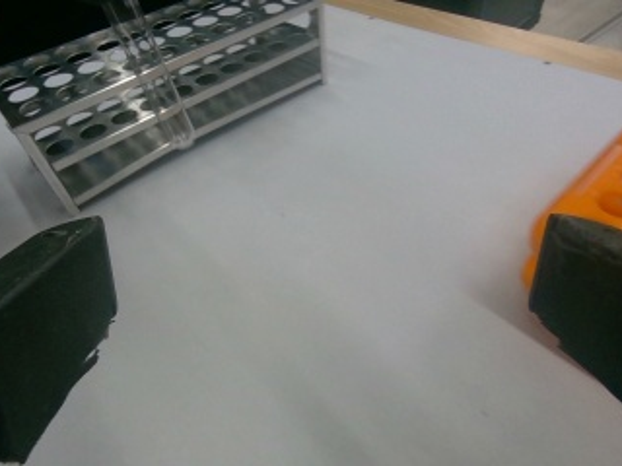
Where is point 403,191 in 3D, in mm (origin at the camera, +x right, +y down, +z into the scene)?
(59, -27, 276)

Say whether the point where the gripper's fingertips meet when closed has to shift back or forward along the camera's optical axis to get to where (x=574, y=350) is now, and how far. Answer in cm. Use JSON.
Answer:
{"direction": "back", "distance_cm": 3.3}

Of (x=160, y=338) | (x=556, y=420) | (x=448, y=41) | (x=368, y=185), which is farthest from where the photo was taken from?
(x=448, y=41)

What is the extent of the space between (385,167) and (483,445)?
180 millimetres

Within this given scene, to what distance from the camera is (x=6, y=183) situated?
31.8cm

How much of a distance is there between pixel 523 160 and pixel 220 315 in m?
0.222

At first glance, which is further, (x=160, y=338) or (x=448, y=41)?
(x=448, y=41)

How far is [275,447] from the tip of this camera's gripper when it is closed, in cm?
10.3

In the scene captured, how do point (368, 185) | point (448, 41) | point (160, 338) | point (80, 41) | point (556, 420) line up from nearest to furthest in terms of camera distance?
point (556, 420) < point (160, 338) < point (368, 185) < point (80, 41) < point (448, 41)

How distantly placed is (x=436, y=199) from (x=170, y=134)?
0.193m

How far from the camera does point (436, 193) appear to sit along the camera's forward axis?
272 mm

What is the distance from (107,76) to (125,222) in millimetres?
97

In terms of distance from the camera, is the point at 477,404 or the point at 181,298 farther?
the point at 181,298

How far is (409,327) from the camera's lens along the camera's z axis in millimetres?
208

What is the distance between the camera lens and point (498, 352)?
19.6 cm

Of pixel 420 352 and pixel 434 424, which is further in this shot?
pixel 420 352

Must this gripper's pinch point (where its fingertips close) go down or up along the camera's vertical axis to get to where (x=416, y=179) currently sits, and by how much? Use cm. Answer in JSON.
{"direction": "up", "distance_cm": 4.4}

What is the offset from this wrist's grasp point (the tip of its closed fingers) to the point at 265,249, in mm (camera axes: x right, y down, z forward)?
(-31, 1, 137)

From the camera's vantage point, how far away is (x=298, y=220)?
26.4cm

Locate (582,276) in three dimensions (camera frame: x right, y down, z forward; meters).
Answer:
(0.047, 0.008, 0.075)

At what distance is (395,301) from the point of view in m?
0.219

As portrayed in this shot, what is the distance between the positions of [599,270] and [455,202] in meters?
0.199

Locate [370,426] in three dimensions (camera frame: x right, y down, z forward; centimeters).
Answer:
(2.5, 8.1, 17.7)

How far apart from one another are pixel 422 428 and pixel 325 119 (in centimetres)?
24.2

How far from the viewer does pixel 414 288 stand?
0.733 ft

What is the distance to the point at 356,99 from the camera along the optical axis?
0.358 metres

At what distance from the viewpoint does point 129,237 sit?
0.265 metres
